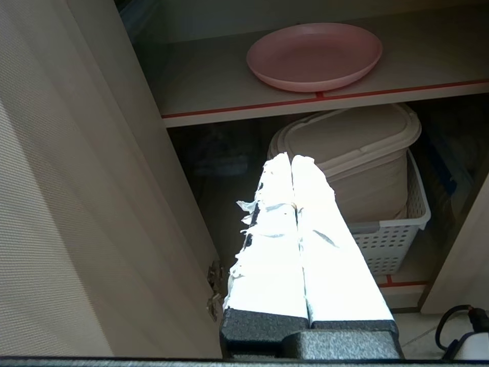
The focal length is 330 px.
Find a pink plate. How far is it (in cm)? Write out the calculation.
Position in the image: (310, 57)
Endpoints: (248, 62), (381, 52)
Size in the image = √((381 − 248)² + (62 − 52)²) = 133 px
Actual size ≈ 19.5 cm
Distance from the camera = focal length × actual size ÷ size in the image = 330 × 19.5 ÷ 133 = 48.4 cm
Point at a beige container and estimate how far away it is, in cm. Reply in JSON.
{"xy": [356, 140], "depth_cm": 52.0}
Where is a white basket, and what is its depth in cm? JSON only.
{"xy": [383, 237], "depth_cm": 58.8}
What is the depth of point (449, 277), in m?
0.563
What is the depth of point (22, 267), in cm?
21.6
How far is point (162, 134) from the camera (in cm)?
44.7
